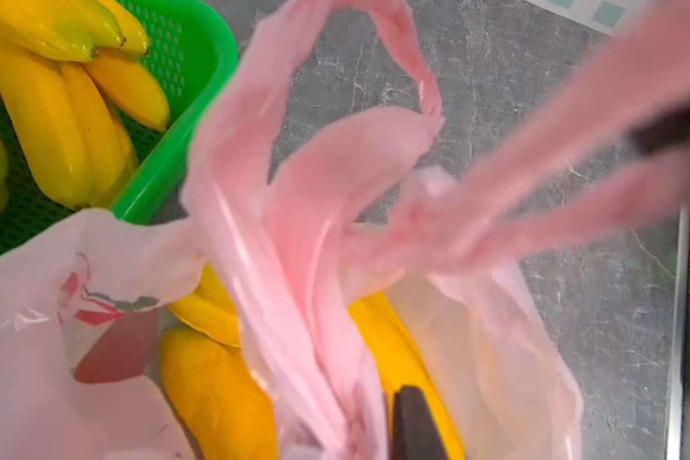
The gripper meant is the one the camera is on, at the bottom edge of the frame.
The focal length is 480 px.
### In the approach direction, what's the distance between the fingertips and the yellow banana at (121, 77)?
28.8 centimeters.

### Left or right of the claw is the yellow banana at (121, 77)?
Left.

